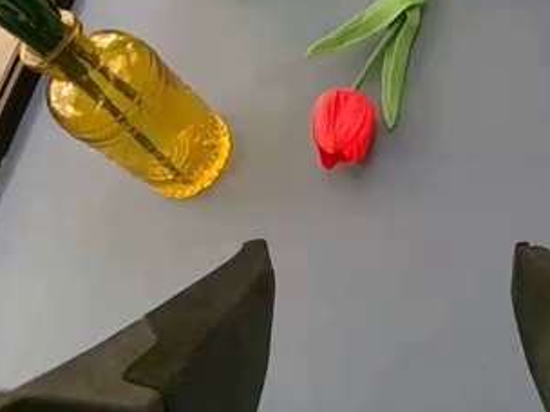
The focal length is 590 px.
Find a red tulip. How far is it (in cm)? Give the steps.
Pixel: (342, 109)
Opposite edges: (343, 89), (343, 161)
Apparent size = 161 - 89 = 72 px
True size ≈ 4.1 cm
Distance from the camera = focal length × true size / apparent size = 590 × 4.1 / 72 = 33.6 cm
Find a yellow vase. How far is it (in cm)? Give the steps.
Pixel: (125, 105)
Opposite edges: (88, 143), (167, 66)
Apparent size = √((167 - 88)² + (143 - 66)²) = 110 px
True size ≈ 5.8 cm
Distance from the camera = focal length × true size / apparent size = 590 × 5.8 / 110 = 31.1 cm
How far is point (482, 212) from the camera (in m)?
0.296
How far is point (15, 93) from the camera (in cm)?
45.8
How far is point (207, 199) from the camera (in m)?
0.361
